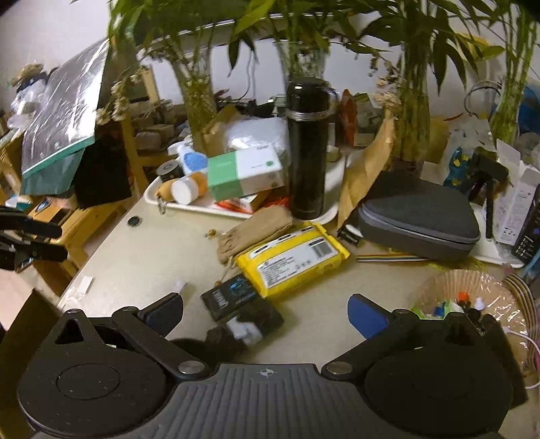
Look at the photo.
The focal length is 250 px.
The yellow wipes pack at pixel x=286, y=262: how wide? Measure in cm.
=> That'd be about 7.5 cm.
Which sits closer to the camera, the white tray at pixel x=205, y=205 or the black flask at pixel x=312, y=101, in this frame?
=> the black flask
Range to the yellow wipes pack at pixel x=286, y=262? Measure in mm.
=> 344 mm from the camera.
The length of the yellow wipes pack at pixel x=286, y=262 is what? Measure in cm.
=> Roughly 14.4 cm.
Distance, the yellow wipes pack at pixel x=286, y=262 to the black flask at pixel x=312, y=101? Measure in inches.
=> Somewhere around 8.7 in.
